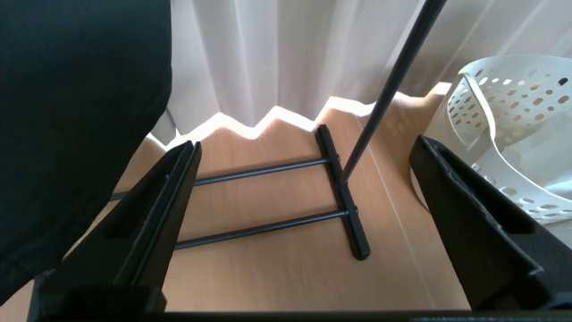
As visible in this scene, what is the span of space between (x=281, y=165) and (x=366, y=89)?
0.337 metres

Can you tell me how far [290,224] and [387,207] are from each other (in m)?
0.279

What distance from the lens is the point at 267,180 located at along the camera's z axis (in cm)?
85.3

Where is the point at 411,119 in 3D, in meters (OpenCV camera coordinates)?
(0.442, -0.144, 1.000)

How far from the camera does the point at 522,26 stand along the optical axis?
2.266 ft

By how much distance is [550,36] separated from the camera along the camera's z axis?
72.7 cm

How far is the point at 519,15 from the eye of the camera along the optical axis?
2.180ft

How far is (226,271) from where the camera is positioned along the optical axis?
72.4cm

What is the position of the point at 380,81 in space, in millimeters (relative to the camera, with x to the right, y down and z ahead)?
(281, -230, 843)

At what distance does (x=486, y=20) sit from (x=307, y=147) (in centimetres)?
54.6

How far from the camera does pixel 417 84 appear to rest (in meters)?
0.828

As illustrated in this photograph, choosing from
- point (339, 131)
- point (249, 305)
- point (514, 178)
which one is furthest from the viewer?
point (339, 131)

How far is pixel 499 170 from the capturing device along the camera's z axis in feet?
1.702

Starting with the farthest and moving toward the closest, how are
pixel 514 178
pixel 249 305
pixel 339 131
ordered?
1. pixel 339 131
2. pixel 249 305
3. pixel 514 178

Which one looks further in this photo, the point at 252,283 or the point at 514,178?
the point at 252,283

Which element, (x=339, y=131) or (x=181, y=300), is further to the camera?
(x=339, y=131)

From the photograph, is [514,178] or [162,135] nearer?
[514,178]

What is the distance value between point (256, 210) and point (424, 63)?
594mm

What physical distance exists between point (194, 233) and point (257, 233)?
16.7 centimetres

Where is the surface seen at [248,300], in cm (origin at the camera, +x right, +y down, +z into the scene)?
(-8.4, 33.2, 68.9)

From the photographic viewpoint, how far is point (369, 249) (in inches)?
28.90

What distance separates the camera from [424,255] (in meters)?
0.742

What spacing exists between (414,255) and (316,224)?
0.259 m
